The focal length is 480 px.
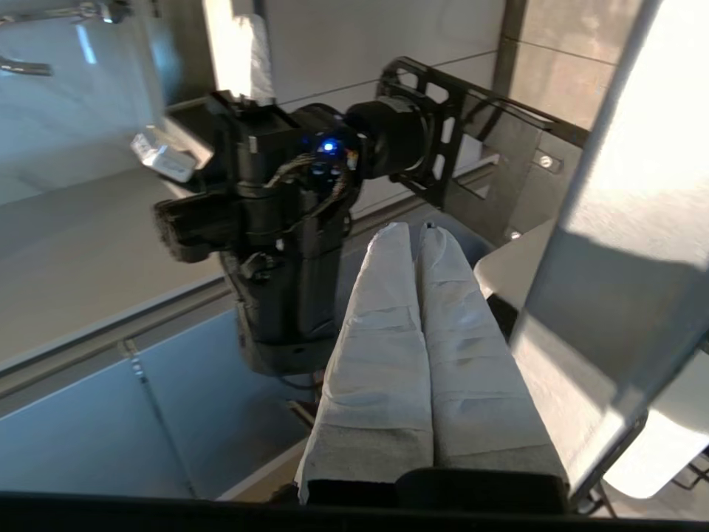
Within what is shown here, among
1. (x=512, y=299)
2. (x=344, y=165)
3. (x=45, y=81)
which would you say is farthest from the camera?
(x=45, y=81)

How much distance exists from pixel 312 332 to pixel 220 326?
0.483 meters

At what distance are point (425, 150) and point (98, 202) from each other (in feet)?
3.516

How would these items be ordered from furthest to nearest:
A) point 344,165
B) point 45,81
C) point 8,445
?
point 45,81, point 8,445, point 344,165

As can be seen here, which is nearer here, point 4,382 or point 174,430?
point 4,382

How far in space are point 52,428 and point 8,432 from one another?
70 millimetres

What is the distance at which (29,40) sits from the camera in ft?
3.573

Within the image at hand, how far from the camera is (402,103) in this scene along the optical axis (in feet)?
1.669

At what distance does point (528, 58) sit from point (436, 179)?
0.776m

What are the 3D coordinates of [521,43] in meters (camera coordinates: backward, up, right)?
(-1.124, 0.533, 0.401)

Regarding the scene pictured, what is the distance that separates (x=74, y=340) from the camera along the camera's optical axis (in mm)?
944

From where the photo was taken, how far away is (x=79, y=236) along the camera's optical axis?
1.165m

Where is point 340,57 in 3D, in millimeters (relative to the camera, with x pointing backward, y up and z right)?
(-883, 388, -25)

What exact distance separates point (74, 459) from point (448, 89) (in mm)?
1013

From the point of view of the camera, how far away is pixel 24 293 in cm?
101.9

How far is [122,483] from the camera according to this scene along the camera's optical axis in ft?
3.611

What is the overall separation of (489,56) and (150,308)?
0.963 meters

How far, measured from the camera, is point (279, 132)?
16.04 inches

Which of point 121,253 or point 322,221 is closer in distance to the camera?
point 322,221

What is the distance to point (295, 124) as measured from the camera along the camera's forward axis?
0.421 m

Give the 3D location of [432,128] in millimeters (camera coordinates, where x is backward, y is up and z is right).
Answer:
(-506, 147, 83)

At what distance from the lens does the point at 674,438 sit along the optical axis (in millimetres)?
208

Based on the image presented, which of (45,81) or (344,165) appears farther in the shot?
(45,81)
